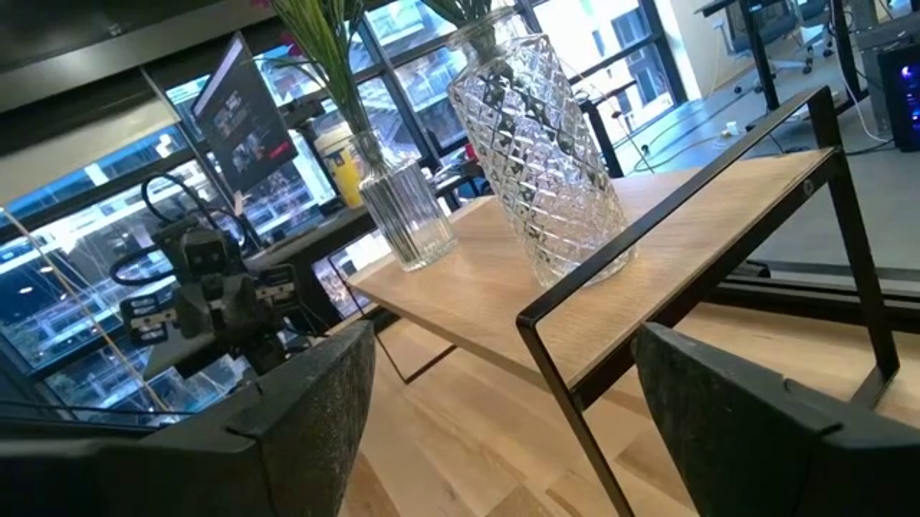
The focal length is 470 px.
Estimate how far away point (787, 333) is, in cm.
35.6
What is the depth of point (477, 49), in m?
0.222
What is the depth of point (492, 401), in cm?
45.2
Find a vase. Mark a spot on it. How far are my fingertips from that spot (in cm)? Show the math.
Where the fingertips would meet: pixel (512, 338), depth ≈ 10.9 cm
Vase: pixel (512, 99), depth ≈ 22.2 cm
Forward = object depth - fingertip depth = 22.2 - 10.9 = 11.3 cm
Right of the fingertips ≈ 1.1 cm
Down from the fingertips ≈ -9.5 cm
Total distance = sqrt(forward^2 + right^2 + down^2) = sqrt(11.3^2 + 1.1^2 + (-9.5)^2) = 14.8 cm
